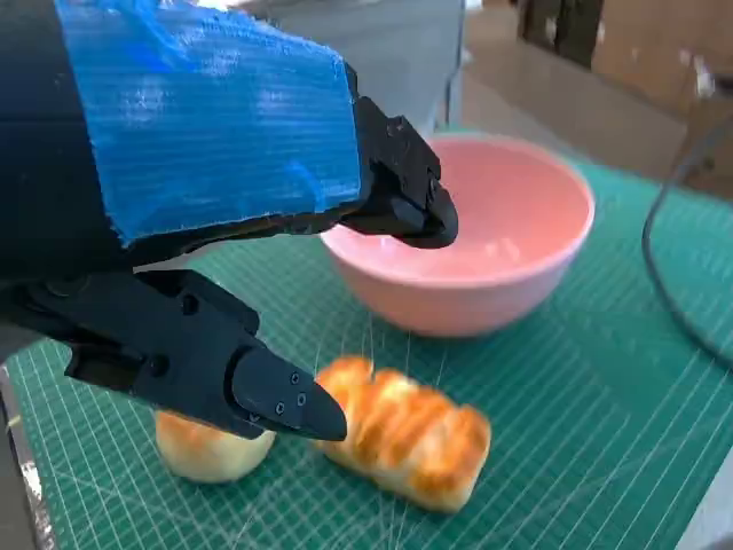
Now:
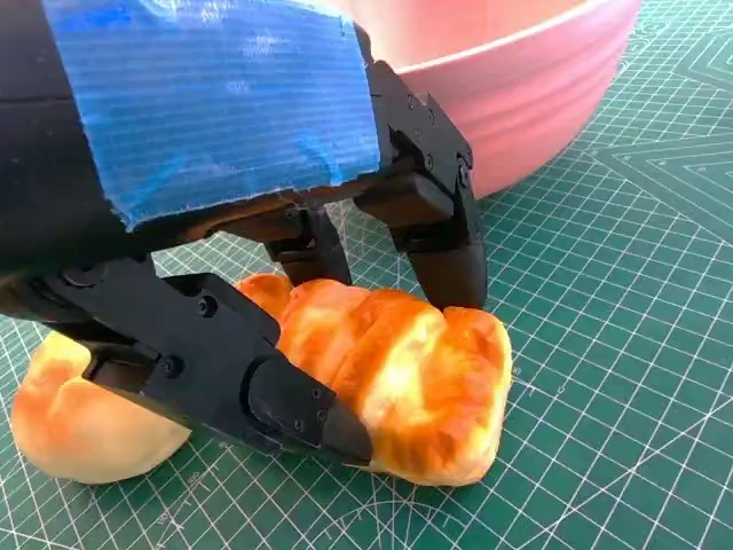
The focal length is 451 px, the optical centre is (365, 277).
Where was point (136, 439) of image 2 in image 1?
[237, 458]
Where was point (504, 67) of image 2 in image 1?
[493, 285]
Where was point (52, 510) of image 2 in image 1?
[169, 494]
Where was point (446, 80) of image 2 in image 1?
[461, 285]
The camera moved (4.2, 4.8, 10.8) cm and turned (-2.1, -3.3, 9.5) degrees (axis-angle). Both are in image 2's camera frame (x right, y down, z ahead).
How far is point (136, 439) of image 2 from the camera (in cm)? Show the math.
Match in image 1: (237, 458)
Lens distortion: small
Corrected for the turn = (237, 458) rotated by (2.1, 3.3, -9.5) degrees = (295, 453)
Shift in x = 295 - 136 = 159 px
Pixels from centre = 295 - 365 = -70 px
Depth = (focal length × move right - pixels from centre × move ahead) / shift = (451 × 4.2 - (-70) × 10.8) / 159 = (1894.2 - (-756)) / 159 = 2650.2 / 159 = 16.7 cm
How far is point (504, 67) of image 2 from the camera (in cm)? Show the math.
Match in image 1: (493, 285)
Lens distortion: small
Corrected for the turn = (493, 285) rotated by (2.1, 3.3, -9.5) degrees = (520, 245)
Shift in y = 245 - 67 = 178 px
Pixels from centre = 245 - 277 = -32 px
Depth = (focal length × move down - pixels from centre × move ahead) / shift = (451 × 4.8 - (-32) × 10.8) / 178 = (2164.8 - (-345.6)) / 178 = 2510.4 / 178 = 14.1 cm
